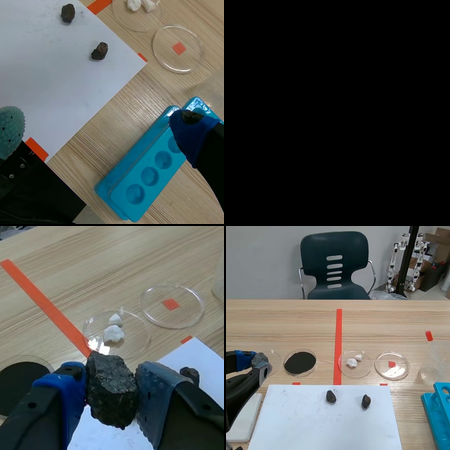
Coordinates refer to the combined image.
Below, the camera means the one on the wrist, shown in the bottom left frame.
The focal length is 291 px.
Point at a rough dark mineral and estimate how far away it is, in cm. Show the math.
Pixel: (110, 379)
Opposite edges: (87, 390), (137, 388)
Size in pixels = √((137 - 87)² + (390 - 388)²) = 50 px
Real size ≈ 2.5 cm
Distance from the camera = focal length · real size / size in pixels = 291 · 2.5 / 50 = 14.6 cm
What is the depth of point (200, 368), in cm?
36.0
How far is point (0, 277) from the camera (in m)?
0.483
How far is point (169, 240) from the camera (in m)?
0.526
